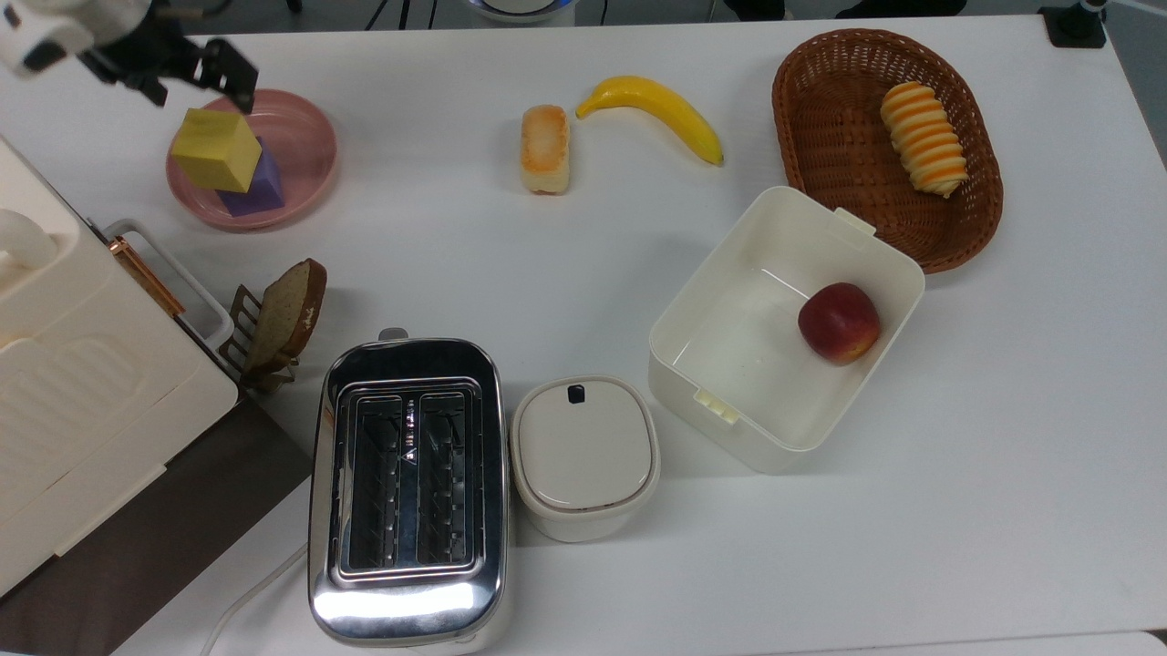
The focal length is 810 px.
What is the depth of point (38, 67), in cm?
62.7
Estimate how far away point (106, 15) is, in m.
0.615
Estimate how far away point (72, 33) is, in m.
0.613
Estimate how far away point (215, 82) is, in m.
0.749
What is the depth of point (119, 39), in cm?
65.1
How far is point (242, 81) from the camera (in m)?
0.743
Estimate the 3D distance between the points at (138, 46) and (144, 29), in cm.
1.5
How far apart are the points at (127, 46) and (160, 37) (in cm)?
2.8
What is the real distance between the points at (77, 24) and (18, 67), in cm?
5.8
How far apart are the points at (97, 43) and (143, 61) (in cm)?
4.6
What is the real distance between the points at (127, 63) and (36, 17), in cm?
7.8
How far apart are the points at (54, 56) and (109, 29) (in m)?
0.047
